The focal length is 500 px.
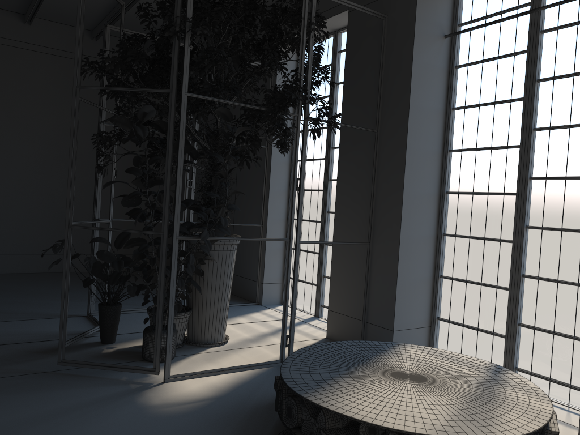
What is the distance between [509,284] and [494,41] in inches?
88.2

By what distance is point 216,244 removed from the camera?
16.1 ft

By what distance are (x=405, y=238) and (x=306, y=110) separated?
60.7 inches

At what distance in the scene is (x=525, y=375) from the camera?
4.29 m

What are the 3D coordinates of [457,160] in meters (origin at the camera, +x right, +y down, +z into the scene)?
(1.66, -0.56, 4.95)

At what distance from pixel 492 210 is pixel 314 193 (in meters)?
2.73

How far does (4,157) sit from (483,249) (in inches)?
298

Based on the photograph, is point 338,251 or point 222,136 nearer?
point 222,136

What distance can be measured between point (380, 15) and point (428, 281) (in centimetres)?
269

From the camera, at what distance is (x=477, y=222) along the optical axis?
4738mm

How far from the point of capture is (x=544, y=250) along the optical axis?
13.8 ft

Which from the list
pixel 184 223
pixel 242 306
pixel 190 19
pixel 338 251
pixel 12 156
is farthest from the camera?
pixel 12 156

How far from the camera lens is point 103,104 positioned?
5858 mm

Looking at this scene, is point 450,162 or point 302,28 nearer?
point 302,28

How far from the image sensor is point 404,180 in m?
4.76

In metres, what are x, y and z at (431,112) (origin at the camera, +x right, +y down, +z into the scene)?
(1.39, -1.03, 4.93)

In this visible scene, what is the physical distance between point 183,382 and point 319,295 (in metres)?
2.94

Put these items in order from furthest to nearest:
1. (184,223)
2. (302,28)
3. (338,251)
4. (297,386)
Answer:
(338,251)
(184,223)
(302,28)
(297,386)

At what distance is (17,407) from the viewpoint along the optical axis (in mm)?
3300

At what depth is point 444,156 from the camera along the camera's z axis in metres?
5.04

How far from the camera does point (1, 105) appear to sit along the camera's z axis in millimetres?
8245

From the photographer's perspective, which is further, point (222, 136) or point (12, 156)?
point (12, 156)

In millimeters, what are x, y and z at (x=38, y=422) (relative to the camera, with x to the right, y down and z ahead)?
(-1559, 1268, 3110)
